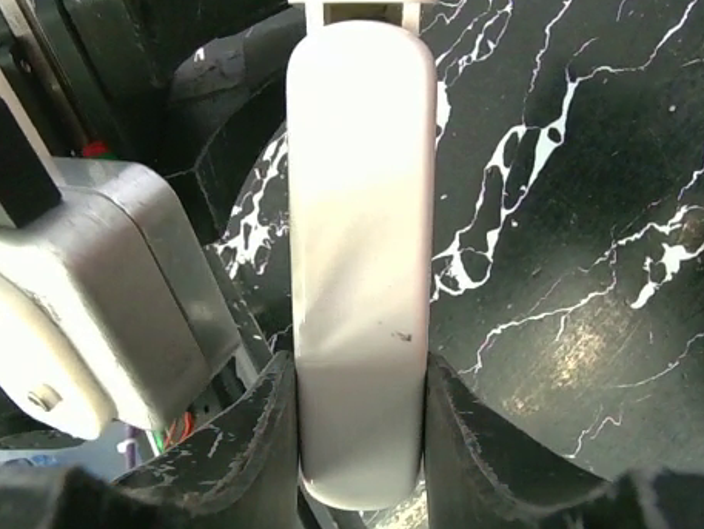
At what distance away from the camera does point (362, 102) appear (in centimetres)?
11.8

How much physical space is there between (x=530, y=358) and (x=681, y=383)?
5.7cm

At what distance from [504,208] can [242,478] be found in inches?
7.72

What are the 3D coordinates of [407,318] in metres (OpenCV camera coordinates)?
(0.012, 0.011, 0.126)

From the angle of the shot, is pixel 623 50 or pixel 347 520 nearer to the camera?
pixel 623 50

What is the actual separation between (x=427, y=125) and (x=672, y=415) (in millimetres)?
145

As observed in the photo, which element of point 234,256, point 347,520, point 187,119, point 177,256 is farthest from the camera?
point 234,256

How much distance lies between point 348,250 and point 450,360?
0.514 feet

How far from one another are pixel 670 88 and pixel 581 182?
0.141ft

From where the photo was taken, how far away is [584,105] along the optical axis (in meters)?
0.23

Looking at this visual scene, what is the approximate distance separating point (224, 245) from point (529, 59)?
235mm

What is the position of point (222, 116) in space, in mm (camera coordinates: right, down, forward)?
(-34, -39, 163)

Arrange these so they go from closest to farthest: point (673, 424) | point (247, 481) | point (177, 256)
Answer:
point (247, 481) < point (177, 256) < point (673, 424)

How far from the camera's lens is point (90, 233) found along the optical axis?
87 mm

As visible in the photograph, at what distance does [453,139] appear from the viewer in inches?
10.68

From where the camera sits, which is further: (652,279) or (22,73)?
(652,279)

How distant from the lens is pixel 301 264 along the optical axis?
0.12 metres

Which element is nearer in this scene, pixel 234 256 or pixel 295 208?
pixel 295 208

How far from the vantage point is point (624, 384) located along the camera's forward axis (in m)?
0.21

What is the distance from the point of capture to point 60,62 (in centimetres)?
12.5

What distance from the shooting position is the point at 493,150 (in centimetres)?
25.5

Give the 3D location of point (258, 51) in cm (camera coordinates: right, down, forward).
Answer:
(-2.9, -6.6, 19.0)

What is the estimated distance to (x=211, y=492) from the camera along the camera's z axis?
0.07 metres
